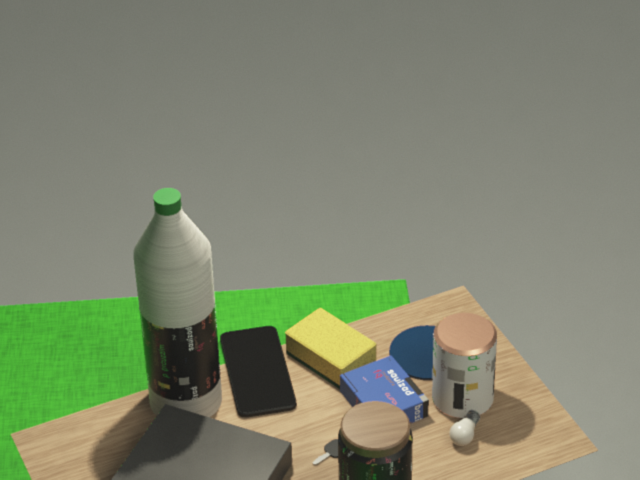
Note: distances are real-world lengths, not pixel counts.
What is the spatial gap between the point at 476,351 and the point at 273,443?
0.257 metres

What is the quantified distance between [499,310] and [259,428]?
1.431 metres

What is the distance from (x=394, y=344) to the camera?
87.68 inches

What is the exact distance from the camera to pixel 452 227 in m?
3.691

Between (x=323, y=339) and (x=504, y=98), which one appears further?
(x=504, y=98)

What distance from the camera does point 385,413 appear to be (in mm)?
1940

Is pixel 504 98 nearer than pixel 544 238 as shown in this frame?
No

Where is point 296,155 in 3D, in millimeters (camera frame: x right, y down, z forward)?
(-51, -184, 3895)

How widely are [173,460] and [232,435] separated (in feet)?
0.250

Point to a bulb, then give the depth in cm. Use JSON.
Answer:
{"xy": [464, 429], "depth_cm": 207.8}

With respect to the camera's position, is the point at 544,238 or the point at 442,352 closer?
the point at 442,352

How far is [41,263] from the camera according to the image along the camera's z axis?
11.900ft

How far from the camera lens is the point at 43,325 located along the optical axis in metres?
2.275

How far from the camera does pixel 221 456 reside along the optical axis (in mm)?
2040

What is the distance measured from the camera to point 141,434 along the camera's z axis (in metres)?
2.120

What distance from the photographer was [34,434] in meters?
2.123

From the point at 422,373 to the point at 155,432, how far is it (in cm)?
34.1

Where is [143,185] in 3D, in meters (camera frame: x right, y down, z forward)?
(-0.377, -0.117, 3.822)

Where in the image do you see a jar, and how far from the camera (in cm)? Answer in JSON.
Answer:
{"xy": [375, 443], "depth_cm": 190.5}
